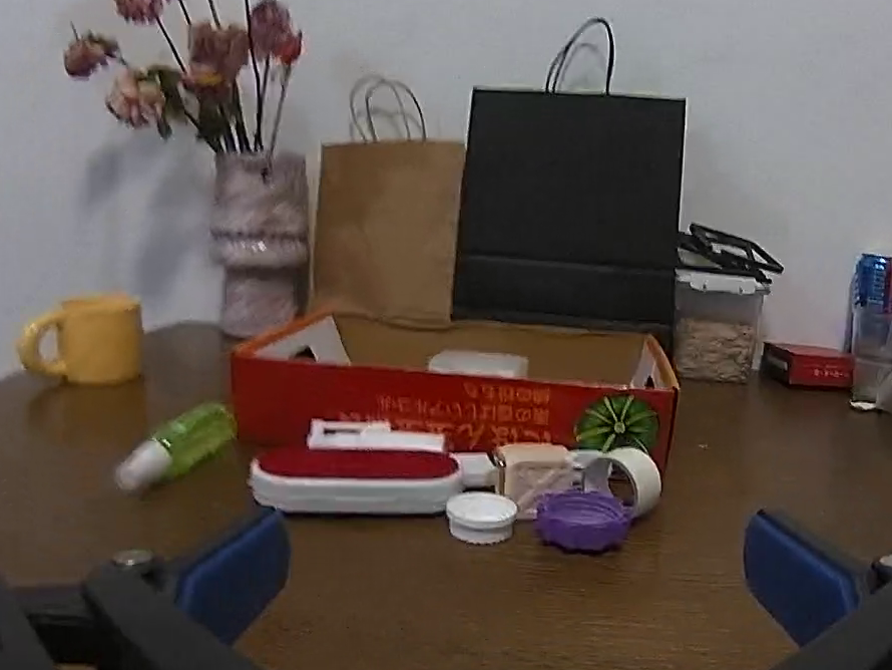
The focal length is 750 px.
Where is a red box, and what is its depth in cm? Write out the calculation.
Location: (342, 369)
Opposite edges: (231, 374), (676, 399)
Size in pixels = sqrt((676 - 231)^2 + (399 - 374)^2) = 446 px
Actual size: about 32.3 cm
Depth = focal length * actual size / size in pixels = 750 * 32.3 / 446 = 54.3 cm
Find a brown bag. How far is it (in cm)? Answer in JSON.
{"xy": [386, 198], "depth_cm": 91.9}
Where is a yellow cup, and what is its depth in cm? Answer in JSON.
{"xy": [96, 328], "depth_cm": 64.9}
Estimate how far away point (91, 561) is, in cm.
33.9
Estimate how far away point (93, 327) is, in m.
0.647
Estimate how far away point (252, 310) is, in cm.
92.2
